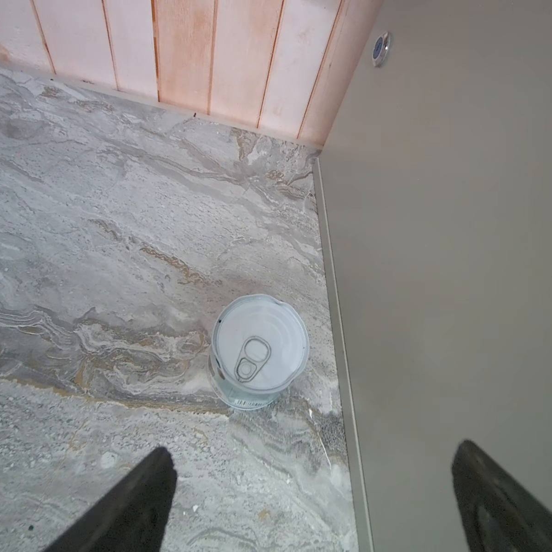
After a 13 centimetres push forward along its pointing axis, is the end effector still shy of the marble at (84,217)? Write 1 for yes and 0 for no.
1

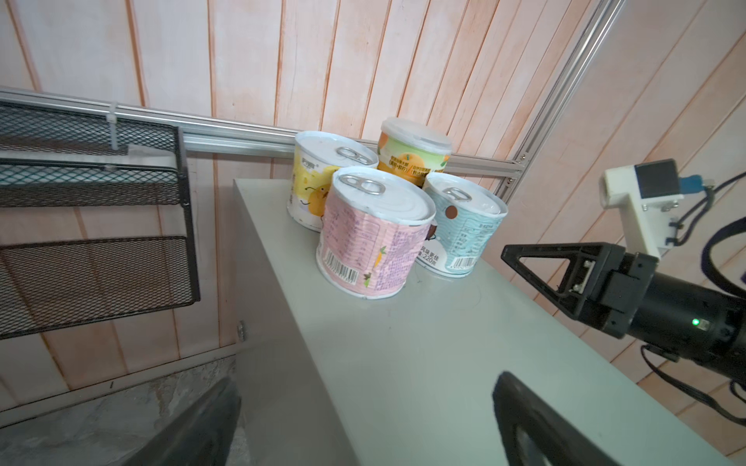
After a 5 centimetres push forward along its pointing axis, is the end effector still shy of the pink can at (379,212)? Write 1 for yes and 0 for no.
1

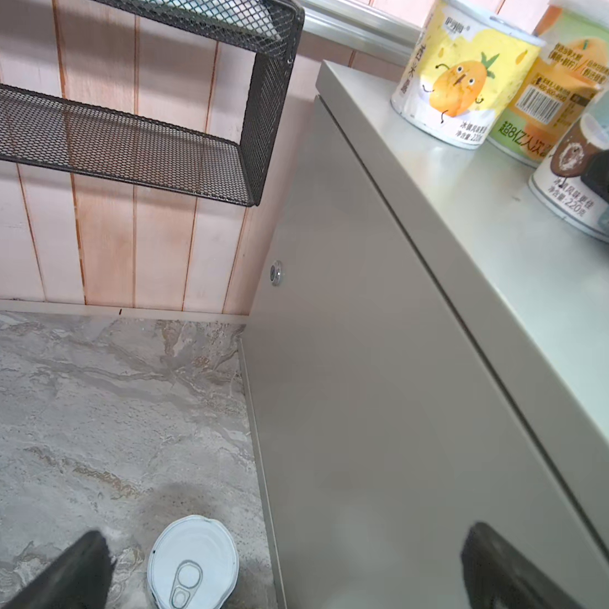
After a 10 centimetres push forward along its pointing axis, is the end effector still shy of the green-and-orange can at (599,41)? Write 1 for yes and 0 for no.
1

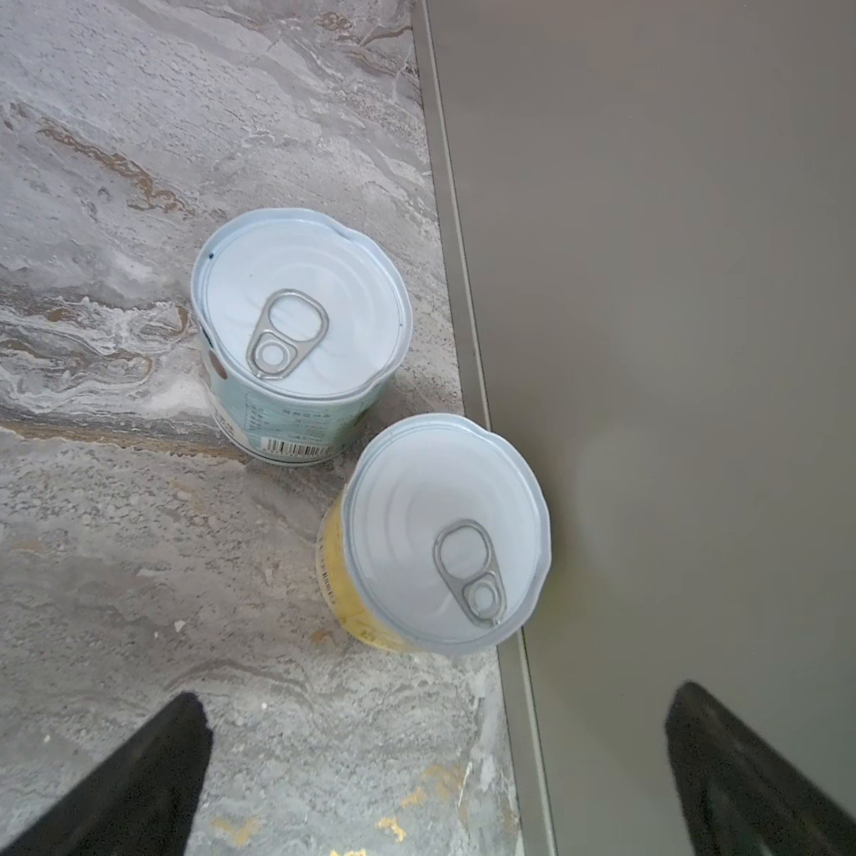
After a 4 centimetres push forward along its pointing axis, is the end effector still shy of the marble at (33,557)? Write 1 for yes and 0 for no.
1

